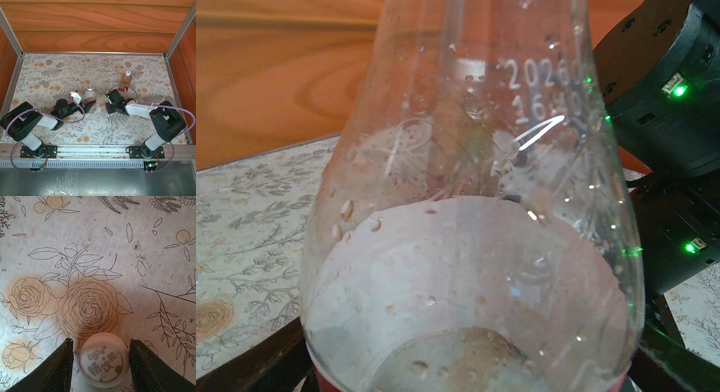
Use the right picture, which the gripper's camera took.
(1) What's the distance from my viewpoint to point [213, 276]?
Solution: 27.6 cm
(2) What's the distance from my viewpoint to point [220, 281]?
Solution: 27.2 cm
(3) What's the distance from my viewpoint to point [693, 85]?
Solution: 11.5 cm
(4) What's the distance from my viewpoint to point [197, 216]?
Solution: 34.5 cm
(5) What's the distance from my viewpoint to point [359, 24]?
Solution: 58.7 cm
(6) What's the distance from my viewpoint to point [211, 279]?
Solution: 27.3 cm
